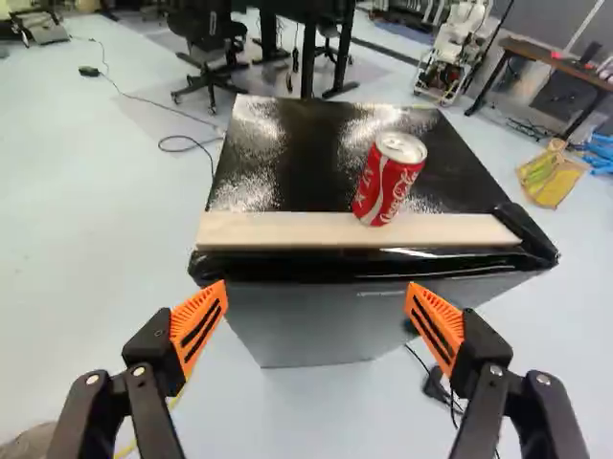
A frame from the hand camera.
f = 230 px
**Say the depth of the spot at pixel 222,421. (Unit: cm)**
Roughly 74.3 cm

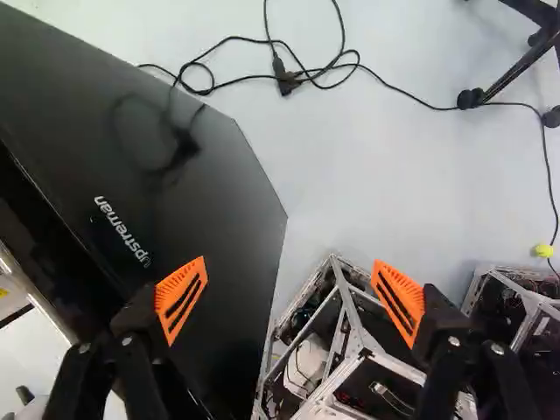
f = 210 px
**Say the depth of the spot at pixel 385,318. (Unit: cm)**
Roughly 66.6 cm

